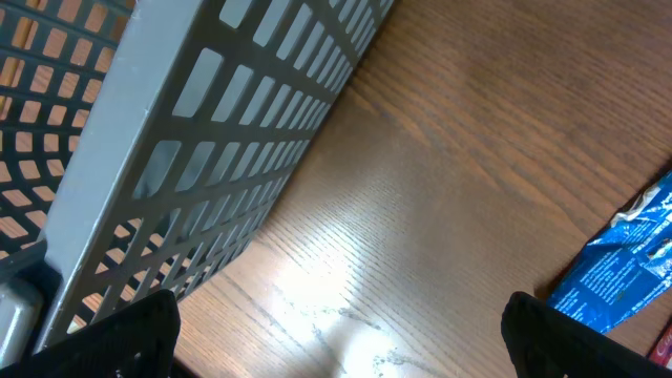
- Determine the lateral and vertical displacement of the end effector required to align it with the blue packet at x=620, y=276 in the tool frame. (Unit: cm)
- The gripper should go 23.0cm right and 11.3cm down.
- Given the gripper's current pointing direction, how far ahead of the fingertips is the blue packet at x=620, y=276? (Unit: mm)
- That'd be 146mm.
